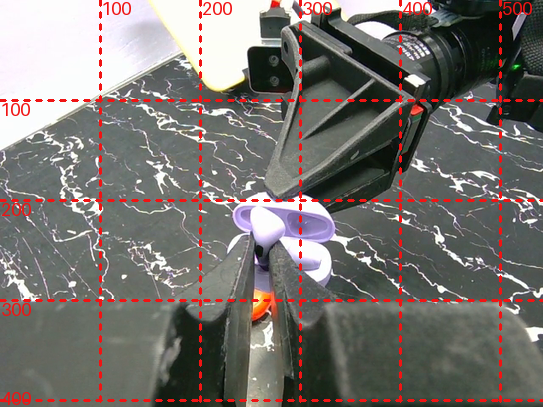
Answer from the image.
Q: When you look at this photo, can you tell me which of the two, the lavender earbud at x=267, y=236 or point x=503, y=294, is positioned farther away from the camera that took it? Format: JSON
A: {"value": "point x=503, y=294"}
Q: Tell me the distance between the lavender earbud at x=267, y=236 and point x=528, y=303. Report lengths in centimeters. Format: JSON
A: {"value_cm": 28.0}
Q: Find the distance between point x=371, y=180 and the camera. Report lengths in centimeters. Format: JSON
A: {"value_cm": 18.8}
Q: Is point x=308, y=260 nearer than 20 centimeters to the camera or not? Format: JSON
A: {"value": true}
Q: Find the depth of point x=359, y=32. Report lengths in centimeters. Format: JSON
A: {"value_cm": 19.2}
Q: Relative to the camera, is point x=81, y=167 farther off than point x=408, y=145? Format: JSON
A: {"value": true}
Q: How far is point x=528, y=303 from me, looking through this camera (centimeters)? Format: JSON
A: {"value_cm": 28.6}
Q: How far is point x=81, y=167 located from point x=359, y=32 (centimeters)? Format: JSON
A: {"value_cm": 36.7}
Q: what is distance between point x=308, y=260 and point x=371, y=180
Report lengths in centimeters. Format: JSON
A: {"value_cm": 6.8}
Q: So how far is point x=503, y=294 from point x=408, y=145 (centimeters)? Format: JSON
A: {"value_cm": 20.3}
